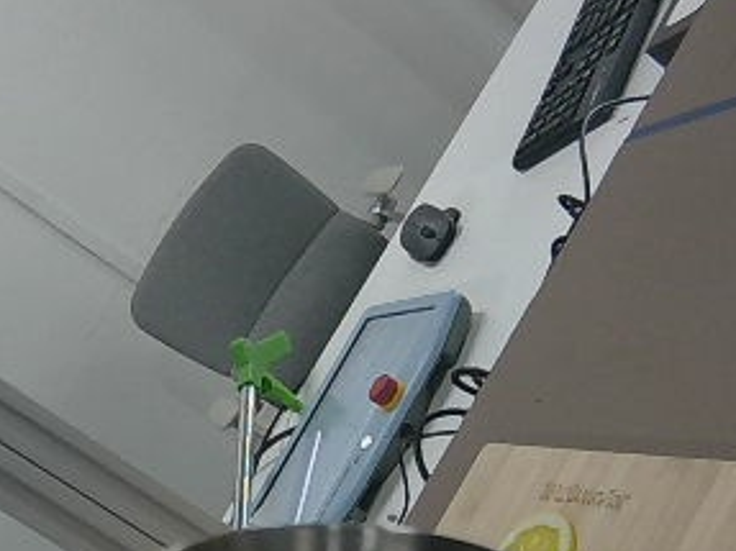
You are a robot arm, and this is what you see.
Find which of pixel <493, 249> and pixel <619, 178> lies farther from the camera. Pixel <493, 249>
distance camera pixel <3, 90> About 2.57m
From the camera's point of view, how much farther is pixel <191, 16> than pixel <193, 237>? About 0.43m
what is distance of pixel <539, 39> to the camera About 1.54m
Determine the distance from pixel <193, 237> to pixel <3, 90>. About 0.60m
